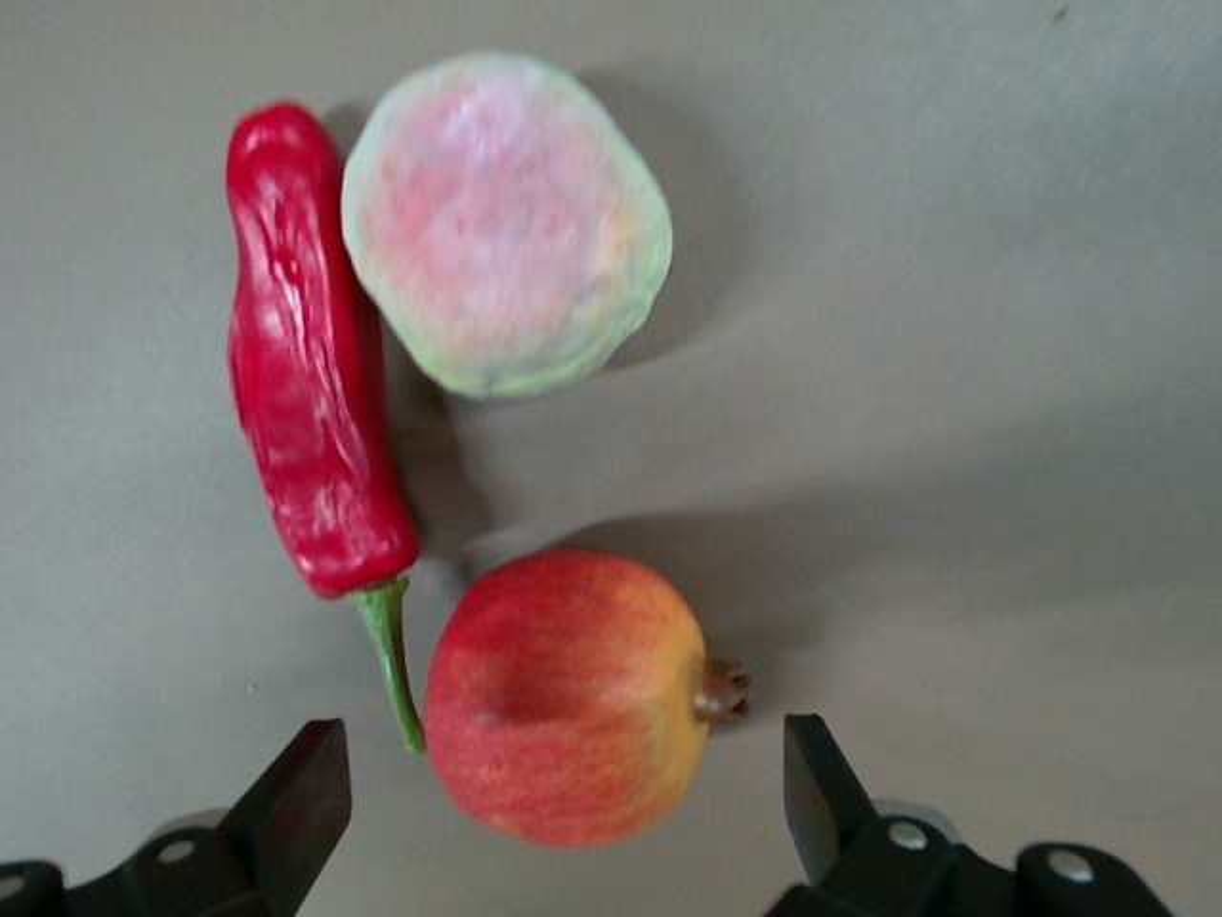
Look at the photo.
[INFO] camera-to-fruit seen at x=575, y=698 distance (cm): 17.1
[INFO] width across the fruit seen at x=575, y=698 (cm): 7.3
